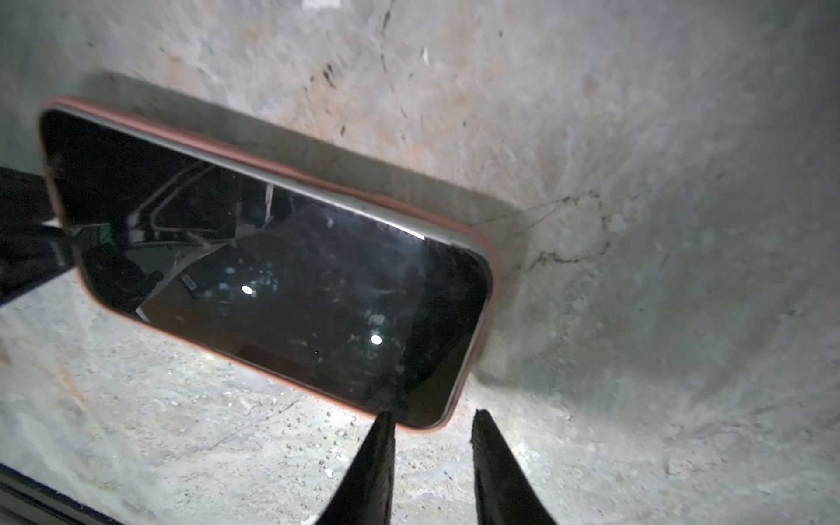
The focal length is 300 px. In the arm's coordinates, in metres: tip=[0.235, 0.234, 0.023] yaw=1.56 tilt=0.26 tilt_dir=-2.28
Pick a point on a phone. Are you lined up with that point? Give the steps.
Phone: at (304, 276)
Where the gripper would land: (432, 408)
Gap right in the image ≈ -0.041 m
Gap up in the image ≈ 0.043 m
Image right, in the arm's axes = (cos(yaw), sin(yaw)) = (cos(1.56), sin(1.56)) = (0.011, 1.000)
Image up, in the arm's axes = (-sin(yaw), cos(yaw)) = (-1.000, 0.011)
Move = gap right × image right + gap up × image up = -0.041 × (0.011, 1.000) + 0.043 × (-1.000, 0.011) = (-0.043, -0.041) m
New position = tip + move = (0.235, 0.234) + (-0.043, -0.041) = (0.192, 0.193) m
Distance to move = √((-0.043)² + (-0.041)²) = 0.059 m
Lined up (within 0.02 m)? 0.059 ≥ 0.02, so no
